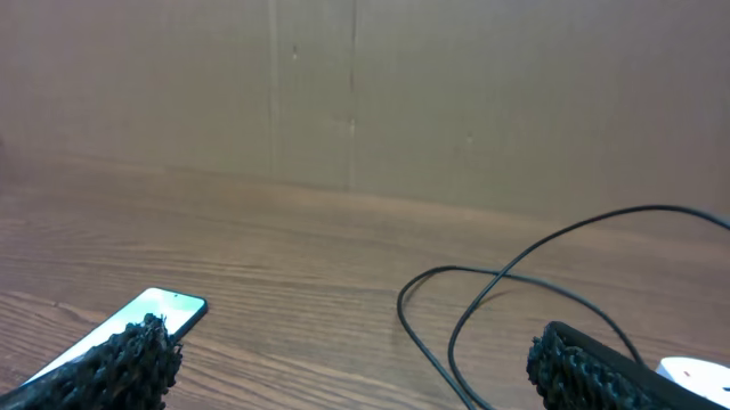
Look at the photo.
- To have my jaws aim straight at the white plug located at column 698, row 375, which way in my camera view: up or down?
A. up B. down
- B.
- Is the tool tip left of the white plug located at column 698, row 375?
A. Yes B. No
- A.
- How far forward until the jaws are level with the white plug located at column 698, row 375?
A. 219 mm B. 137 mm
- B.
